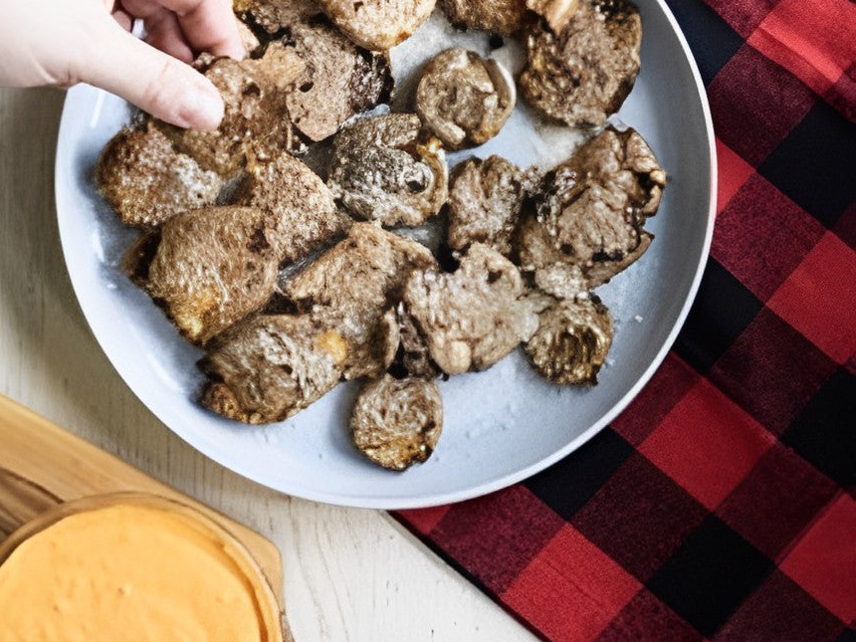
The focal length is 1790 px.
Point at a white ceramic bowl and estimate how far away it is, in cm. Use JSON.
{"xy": [503, 393], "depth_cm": 73.7}
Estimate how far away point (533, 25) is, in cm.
72.8
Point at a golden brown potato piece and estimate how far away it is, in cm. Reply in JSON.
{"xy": [590, 214], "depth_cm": 72.2}
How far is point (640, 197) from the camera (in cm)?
72.4
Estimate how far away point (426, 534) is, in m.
0.743
